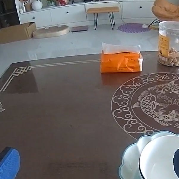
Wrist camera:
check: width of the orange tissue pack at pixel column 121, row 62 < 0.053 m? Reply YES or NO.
NO
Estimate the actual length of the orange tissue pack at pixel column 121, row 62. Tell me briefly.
Looks like 0.149 m.
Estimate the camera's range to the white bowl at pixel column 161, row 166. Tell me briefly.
0.291 m.
